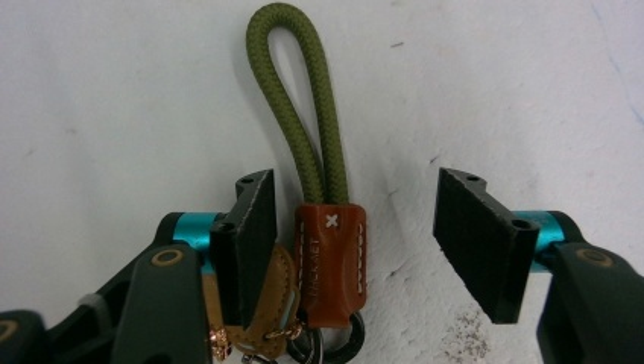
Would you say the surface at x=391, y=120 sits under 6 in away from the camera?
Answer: Yes
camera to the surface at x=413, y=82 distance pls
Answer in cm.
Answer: The surface at x=413, y=82 lies at roughly 11.4 cm from the camera.
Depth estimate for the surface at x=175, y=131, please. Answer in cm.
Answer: Along the camera's viewing axis, the surface at x=175, y=131 is 10.8 cm out.
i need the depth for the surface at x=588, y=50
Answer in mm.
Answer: From the viewpoint of this photo, the surface at x=588, y=50 is 119 mm away.
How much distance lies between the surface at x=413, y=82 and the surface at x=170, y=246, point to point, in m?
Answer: Straight-line distance, the surface at x=413, y=82 to the surface at x=170, y=246: 0.092 m.
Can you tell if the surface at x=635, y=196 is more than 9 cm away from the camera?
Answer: Yes
